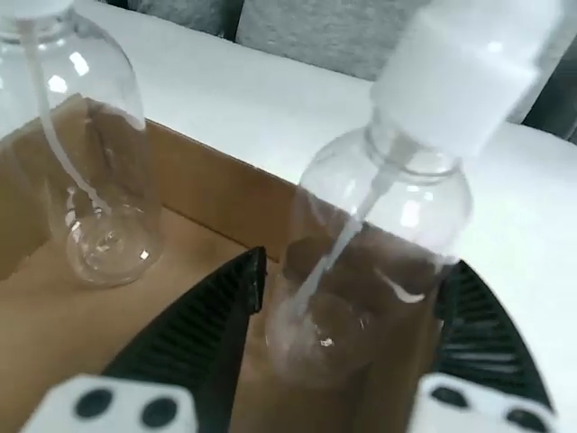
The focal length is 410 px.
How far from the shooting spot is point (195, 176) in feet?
0.543

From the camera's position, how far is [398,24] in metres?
0.242

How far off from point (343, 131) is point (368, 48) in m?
0.062

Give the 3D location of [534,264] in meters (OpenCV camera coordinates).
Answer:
(0.116, 0.023, 0.200)

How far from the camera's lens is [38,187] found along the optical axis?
0.122 metres

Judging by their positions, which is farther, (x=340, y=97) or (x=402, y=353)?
(x=340, y=97)

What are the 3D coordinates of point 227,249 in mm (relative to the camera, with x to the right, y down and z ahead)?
(-31, 15, 181)

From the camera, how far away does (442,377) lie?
0.079 m

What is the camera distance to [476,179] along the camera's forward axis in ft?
0.755

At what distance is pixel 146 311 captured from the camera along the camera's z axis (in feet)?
0.521

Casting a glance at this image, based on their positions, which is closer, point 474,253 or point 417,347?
point 417,347

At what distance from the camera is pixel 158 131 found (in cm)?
15.7

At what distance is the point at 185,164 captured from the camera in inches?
6.42

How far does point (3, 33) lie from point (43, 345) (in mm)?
107

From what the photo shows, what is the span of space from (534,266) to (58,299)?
0.212 m

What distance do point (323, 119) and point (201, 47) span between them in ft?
0.326

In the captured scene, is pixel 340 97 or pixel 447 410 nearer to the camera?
pixel 447 410

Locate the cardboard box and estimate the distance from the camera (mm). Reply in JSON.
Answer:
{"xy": [208, 189], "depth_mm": 168}
